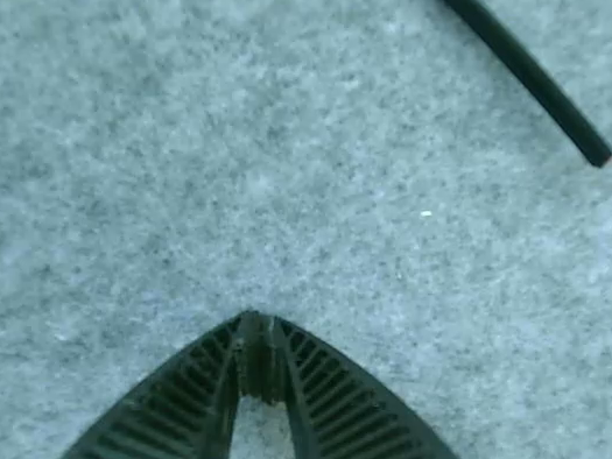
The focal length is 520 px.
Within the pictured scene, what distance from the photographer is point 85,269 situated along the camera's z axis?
115mm

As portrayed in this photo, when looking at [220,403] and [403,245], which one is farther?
[403,245]

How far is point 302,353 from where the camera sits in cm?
10.6

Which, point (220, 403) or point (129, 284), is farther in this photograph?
point (129, 284)

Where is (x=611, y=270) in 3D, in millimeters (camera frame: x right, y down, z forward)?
(68, 9, 118)

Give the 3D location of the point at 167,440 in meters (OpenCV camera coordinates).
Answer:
(-0.022, 0.034, 0.084)

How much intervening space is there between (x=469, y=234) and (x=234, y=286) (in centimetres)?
5.3

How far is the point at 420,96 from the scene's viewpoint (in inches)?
4.35

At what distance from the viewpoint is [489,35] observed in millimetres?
109

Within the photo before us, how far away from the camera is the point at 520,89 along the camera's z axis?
4.37 inches

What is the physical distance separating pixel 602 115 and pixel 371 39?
0.170 ft

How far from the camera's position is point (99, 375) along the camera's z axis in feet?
0.390

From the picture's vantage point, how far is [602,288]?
0.388ft

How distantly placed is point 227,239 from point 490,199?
0.058 m

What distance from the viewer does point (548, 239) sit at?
0.381 ft

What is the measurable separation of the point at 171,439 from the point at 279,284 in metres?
0.041

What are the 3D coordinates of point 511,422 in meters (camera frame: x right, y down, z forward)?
(0.048, 0.045, 0.123)

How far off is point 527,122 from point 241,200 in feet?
0.207

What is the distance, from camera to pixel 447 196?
11.4cm
